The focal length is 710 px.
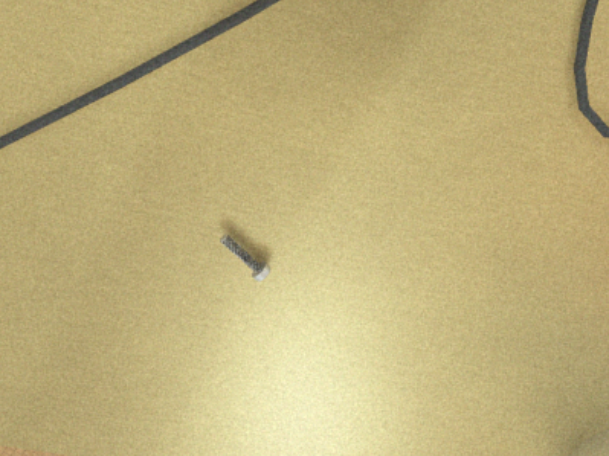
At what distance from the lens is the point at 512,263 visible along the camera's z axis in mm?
273

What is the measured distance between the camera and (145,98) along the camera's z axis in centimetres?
24.1

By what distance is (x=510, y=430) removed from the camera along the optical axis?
1.065ft

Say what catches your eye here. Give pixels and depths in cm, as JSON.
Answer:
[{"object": "bolt", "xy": [246, 258], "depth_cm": 26.9}]

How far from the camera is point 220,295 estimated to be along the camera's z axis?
286 mm

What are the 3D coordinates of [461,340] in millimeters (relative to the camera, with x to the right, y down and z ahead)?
(66, 47, 296)

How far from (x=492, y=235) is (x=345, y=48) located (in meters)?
0.09

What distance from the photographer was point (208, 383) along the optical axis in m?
0.31

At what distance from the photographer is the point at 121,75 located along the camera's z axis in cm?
23.4

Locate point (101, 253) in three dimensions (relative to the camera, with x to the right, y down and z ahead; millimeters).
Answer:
(-77, 10, 277)

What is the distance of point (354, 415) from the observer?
321mm

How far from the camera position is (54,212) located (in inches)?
10.52

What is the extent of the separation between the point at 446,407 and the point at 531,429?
43mm
